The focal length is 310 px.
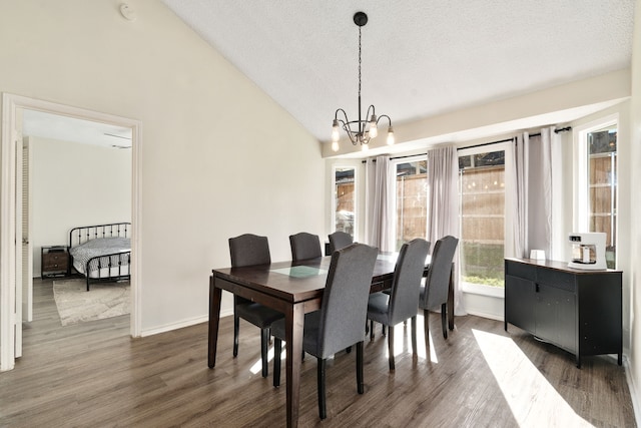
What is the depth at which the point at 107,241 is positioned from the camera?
6.11 m

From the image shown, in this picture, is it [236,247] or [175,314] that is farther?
[175,314]

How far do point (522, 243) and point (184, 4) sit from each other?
4.50 metres

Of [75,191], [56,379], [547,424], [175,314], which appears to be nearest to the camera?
[547,424]

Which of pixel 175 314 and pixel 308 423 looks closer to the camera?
pixel 308 423

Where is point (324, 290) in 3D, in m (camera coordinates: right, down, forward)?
(0.02, 0.49, 1.97)

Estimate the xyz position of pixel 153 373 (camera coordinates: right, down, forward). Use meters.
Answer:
(-1.32, 1.26, 2.42)

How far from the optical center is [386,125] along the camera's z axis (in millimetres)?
4254

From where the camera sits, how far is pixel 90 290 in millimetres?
4914

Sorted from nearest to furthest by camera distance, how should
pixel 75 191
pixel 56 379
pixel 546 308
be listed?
1. pixel 56 379
2. pixel 546 308
3. pixel 75 191

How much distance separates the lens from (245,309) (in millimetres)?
2508

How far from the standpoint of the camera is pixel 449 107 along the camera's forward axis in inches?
141

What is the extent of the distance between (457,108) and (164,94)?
130 inches

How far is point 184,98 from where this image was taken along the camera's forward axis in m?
3.48

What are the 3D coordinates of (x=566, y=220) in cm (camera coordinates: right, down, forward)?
(263, 6, 327)

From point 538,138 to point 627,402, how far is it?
255 cm

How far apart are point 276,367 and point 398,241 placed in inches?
121

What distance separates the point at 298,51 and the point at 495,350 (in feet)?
11.9

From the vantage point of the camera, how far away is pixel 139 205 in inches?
123

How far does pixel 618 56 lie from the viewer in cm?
247

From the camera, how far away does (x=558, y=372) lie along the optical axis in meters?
2.46

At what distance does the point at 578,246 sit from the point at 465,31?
7.27 ft

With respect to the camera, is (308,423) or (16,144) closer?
(308,423)
